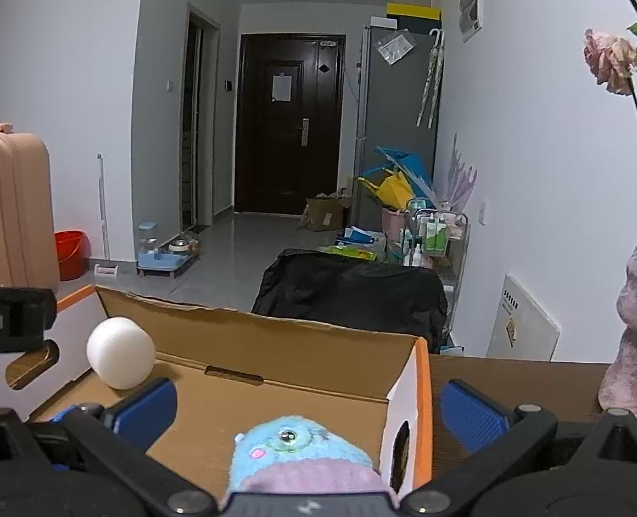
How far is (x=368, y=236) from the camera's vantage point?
9.114ft

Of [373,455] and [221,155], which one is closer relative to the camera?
[373,455]

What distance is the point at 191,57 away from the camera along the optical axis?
3.30 meters

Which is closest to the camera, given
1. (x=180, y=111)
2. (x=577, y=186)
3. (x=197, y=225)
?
(x=577, y=186)

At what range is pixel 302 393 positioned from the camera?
35.5 centimetres

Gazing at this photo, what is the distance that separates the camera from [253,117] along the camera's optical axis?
446.8cm

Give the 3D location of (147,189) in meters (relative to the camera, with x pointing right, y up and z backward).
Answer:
(-1.227, 0.512, -2.755)

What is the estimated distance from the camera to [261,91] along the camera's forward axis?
4369 millimetres

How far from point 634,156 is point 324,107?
13.433ft

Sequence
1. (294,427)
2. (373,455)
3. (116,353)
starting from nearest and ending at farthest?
(294,427) < (373,455) < (116,353)

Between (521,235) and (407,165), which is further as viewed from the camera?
(407,165)

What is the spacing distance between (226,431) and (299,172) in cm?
447.2

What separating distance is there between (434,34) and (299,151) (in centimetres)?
233.6

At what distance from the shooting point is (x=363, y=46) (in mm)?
2561

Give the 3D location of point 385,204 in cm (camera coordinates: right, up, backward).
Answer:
(43.1, 34.6, -259.8)

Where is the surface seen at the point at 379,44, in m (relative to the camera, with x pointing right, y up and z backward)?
(0.425, 1.491, -2.539)

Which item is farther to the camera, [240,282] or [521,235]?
[240,282]

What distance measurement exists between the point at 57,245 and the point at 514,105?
290.4cm

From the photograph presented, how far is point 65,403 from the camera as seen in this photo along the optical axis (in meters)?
0.30

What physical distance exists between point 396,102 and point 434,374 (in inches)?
101.96

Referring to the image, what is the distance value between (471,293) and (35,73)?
3.21 m

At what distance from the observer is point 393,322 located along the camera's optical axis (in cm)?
106.2

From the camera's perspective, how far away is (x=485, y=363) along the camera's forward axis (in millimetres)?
418
